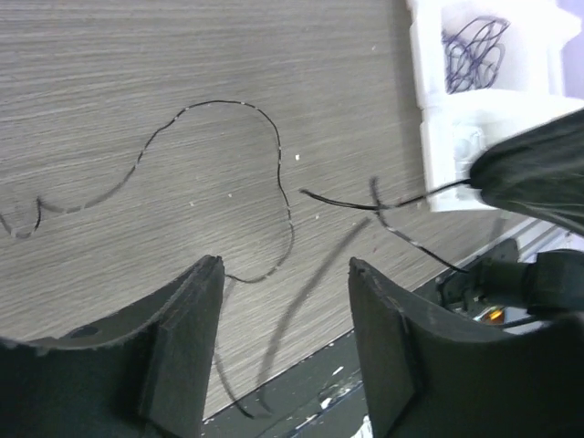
Distance from camera: which is greater, point (149,64) or point (466,235)?
Answer: Probably point (466,235).
Which of these two is further from the camera: point (49,312), point (368,40)?
Answer: Probably point (368,40).
depth of point (128,382)
Measure in m. No need to be exact.
Answer: I'd estimate 0.06 m.
